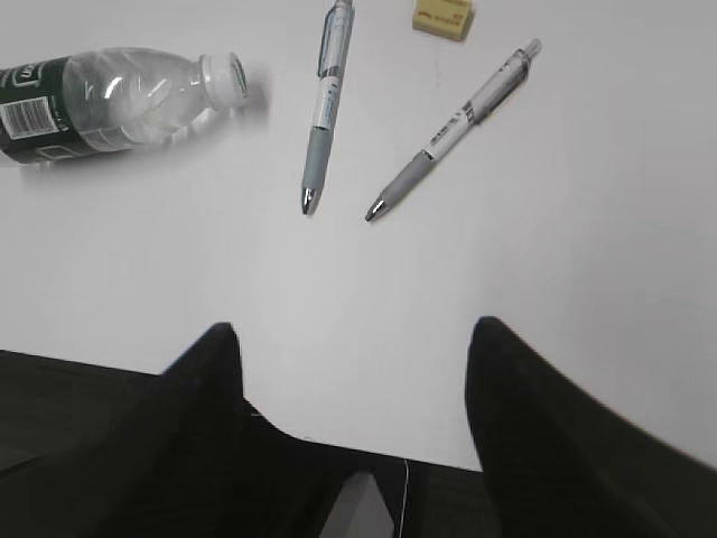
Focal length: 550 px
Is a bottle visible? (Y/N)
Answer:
Y.
